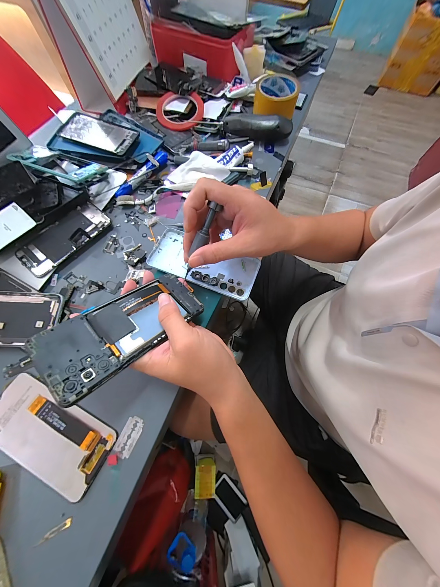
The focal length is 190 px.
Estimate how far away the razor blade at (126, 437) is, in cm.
23.2
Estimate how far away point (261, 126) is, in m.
0.394
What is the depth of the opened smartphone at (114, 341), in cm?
20.4
